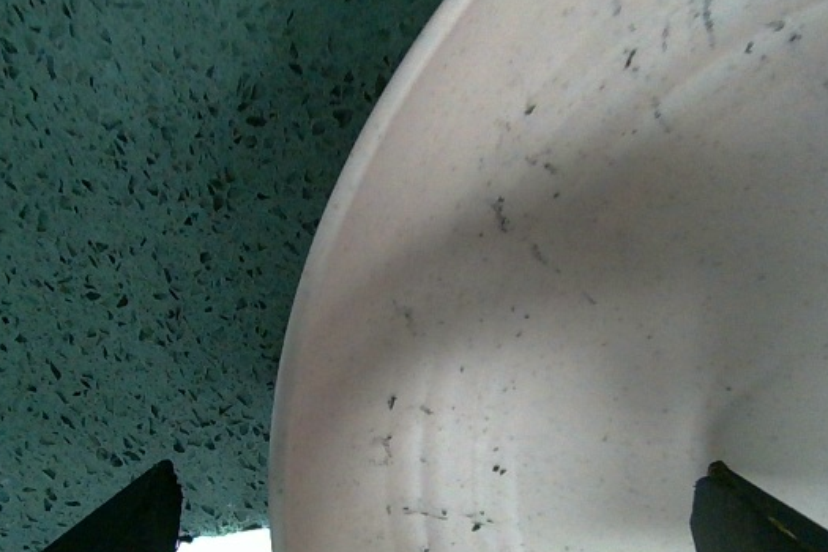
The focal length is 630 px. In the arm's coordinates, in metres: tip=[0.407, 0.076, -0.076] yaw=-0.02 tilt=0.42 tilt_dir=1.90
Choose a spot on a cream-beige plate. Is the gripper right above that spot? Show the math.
Cream-beige plate: at (593, 276)
Going straight down, the gripper lands at: (436, 464)
Error right in the image: about 0.025 m
Error up in the image: about 0.034 m
Image right, in the arm's axes = (cos(yaw), sin(yaw)) = (cos(-0.02), sin(-0.02)) = (1.000, -0.020)
Image up, in the arm's axes = (-sin(yaw), cos(yaw)) = (0.020, 1.000)
Move = error right * image right + error up * image up = 0.025 * (1.000, -0.020) + 0.034 * (0.020, 1.000) = (0.026, 0.034) m
New position = tip + move = (0.407, 0.076) + (0.026, 0.034) = (0.433, 0.110) m
Distance to move = sqrt(0.026^2 + 0.034^2) = 0.043 m
Lined up (within 0.02 m)? 0.043 >= 0.02, so no
